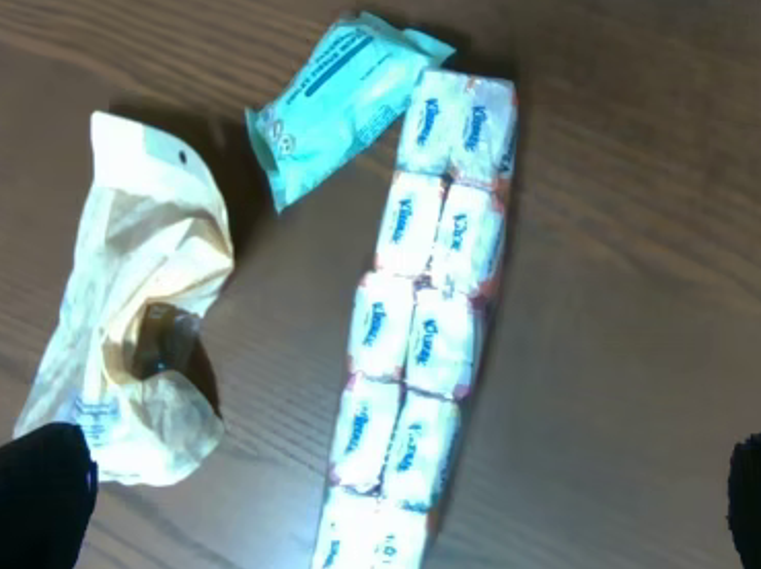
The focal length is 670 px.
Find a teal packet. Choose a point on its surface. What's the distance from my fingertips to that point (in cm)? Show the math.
Where the fingertips would meet: at (402, 464), depth ≈ 9.5 cm
Teal packet: at (344, 101), depth ≈ 37.3 cm
Forward = object depth − fingertip depth = 37.3 − 9.5 = 27.8 cm
Right of the fingertips ≈ -3.5 cm
Down from the fingertips ≈ -10.4 cm
Distance = √(forward² + right² + down²) = √(27.8² + (-3.5)² + (-10.4)²) = 29.9 cm
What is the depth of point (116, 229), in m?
0.41
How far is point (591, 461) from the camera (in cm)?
38.3
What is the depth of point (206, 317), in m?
0.41
